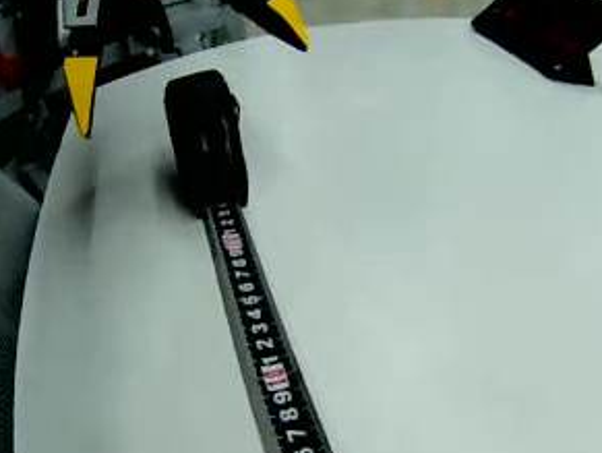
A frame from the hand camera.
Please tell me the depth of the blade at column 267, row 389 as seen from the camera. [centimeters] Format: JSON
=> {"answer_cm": 18.6}
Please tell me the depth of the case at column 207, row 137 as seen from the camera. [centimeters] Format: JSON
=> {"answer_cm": 28.1}
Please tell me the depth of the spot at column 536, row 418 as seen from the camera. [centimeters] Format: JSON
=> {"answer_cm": 16.7}
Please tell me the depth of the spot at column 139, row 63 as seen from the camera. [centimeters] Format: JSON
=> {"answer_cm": 107.9}
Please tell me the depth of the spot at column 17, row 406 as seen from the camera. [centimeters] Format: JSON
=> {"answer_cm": 20.1}
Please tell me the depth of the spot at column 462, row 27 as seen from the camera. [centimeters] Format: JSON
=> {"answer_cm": 59.0}
